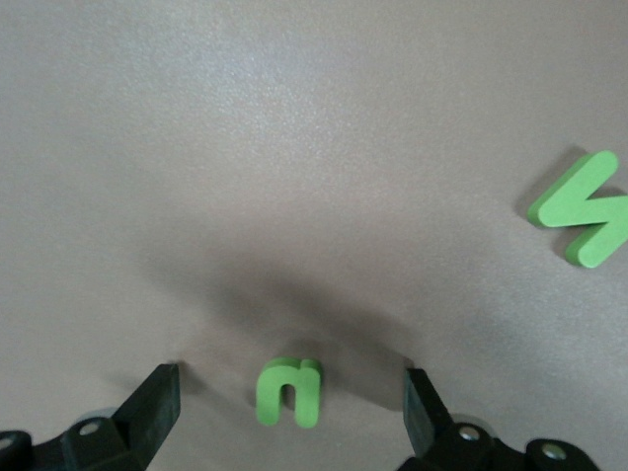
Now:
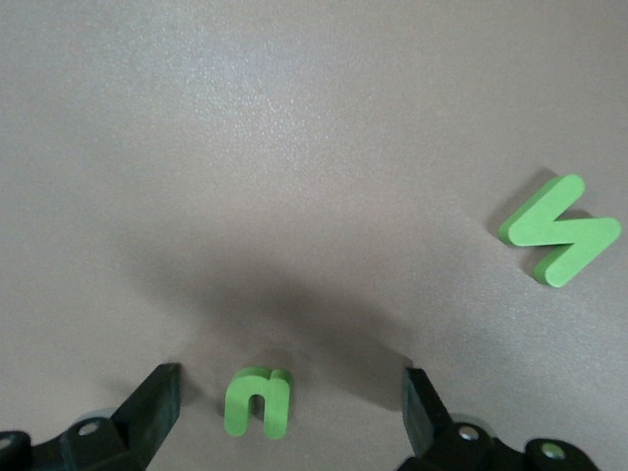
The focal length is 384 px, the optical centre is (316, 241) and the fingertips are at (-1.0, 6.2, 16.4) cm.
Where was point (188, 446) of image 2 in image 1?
[219, 437]
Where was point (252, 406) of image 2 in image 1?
[283, 396]
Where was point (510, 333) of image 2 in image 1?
[542, 316]
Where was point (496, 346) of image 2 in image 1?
[527, 329]
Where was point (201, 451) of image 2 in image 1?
[234, 441]
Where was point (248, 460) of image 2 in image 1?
[281, 449]
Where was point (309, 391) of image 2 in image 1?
[339, 380]
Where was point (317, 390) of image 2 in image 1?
[347, 379]
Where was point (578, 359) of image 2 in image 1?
[614, 342]
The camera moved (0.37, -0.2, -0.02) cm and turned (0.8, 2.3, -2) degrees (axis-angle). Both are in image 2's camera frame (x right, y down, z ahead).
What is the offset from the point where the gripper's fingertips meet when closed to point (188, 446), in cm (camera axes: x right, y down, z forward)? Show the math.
In image 1: (219, 437)
Lens distortion: small
Without the rotation = (219, 437) rotated by (-0.8, -2.3, 2) degrees = (195, 442)
Shift in x = 195 − 188 = 7 px, too small to triangulate
Estimated depth ≈ 14.9 cm
Right of the camera = (x − centre x) × depth / focal length = (188 − 316) × 14.9 / 384 = -5.0 cm
Down from the camera = (y − centre y) × depth / focal length = (446 − 241) × 14.9 / 384 = 8.0 cm
Offset = (right, down, depth) − fingertips = (-5.0, 8.0, 14.9) − (-1.0, 6.2, 16.4) = (-4.0, 1.8, -1.5) cm
Is that point where the fingertips would close? maybe
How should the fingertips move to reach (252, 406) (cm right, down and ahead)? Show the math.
In image 1: (283, 396)
Lens distortion: small
Without the rotation = (283, 396) rotated by (-0.8, -2.3, 2) degrees = (262, 401)
Shift in x = 262 − 252 = 10 px
Pixels from centre = 262 − 316 = -54 px
Depth = (focal length × move right − pixels from centre × move ahead) / shift = (384 × 0.37 − (-54) × (-0.02)) / 10 = (142.08 − 1.08) / 10 = 141 / 10 = 14.1 cm
Right of the camera = (x − centre x) × depth / focal length = (252 − 316) × 14.1 / 384 = -2.4 cm
Down from the camera = (y − centre y) × depth / focal length = (406 − 241) × 14.1 / 384 = 6.1 cm
Offset = (right, down, depth) − fingertips = (-2.4, 6.1, 14.1) − (-1.0, 6.2, 16.4) = (-1.4, -0.1, -2.3) cm
Is that point where the fingertips would close? yes
